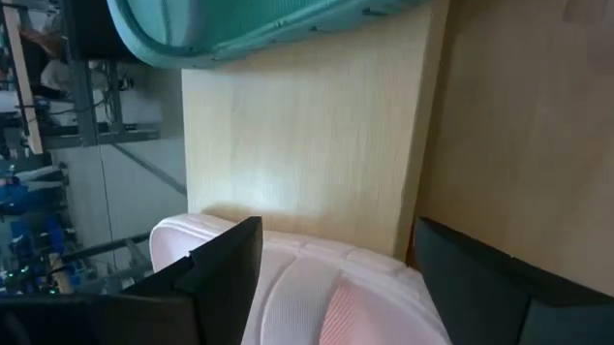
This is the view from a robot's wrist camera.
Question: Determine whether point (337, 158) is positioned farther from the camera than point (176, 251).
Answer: No

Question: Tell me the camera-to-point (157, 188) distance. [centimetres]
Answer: ~280.0cm

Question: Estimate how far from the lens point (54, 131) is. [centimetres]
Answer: ~231.6cm

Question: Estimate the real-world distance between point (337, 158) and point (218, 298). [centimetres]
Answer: ~9.3cm

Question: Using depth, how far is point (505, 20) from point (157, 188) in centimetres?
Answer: ~303.1cm

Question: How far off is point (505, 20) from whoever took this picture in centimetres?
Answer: ~12.9cm

